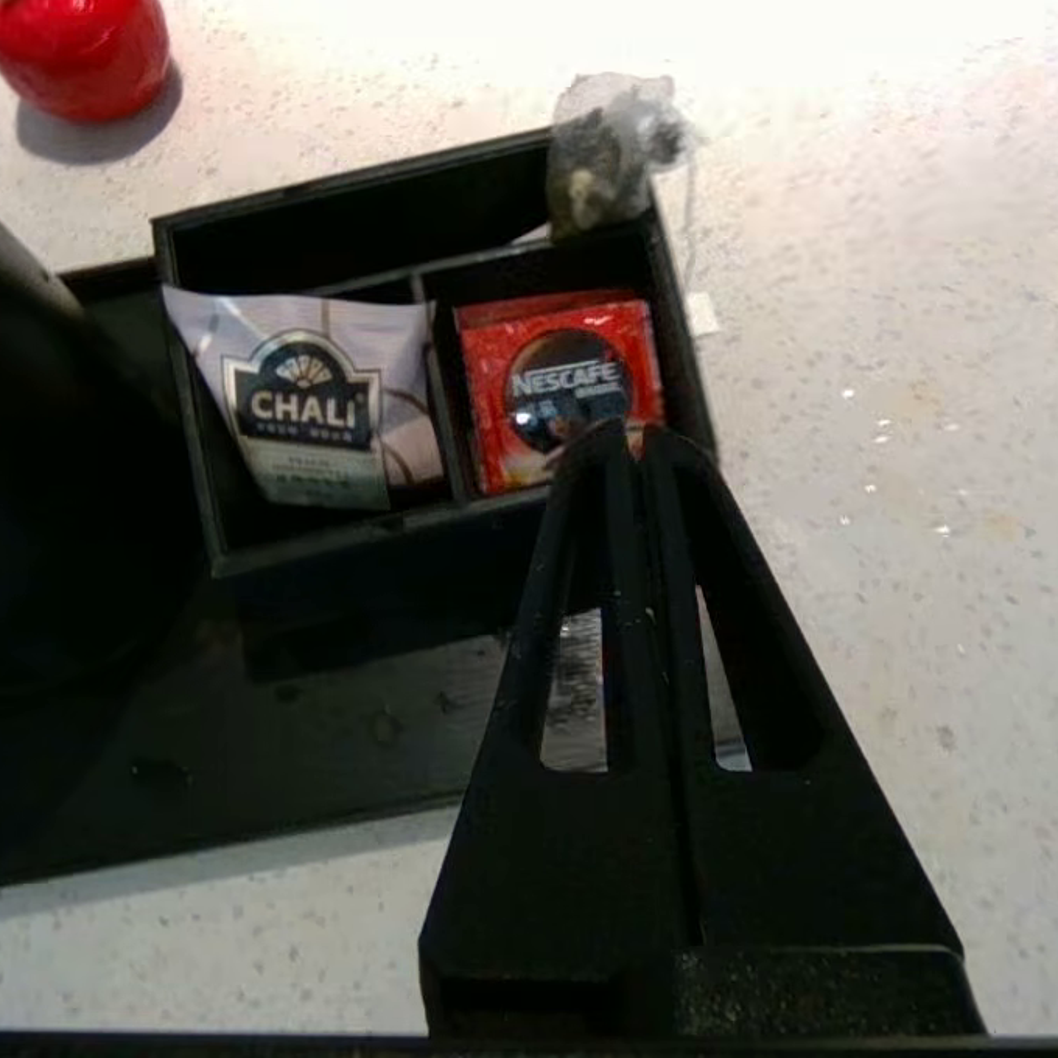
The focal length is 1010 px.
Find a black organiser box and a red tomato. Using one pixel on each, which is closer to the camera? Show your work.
Black organiser box: at (355, 585), depth ≈ 34.3 cm
Red tomato: at (72, 25), depth ≈ 41.8 cm
Compare the depths: 34.3 < 41.8
Closer: black organiser box
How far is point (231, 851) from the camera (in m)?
0.349
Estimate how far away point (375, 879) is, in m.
0.342
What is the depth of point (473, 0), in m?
0.467
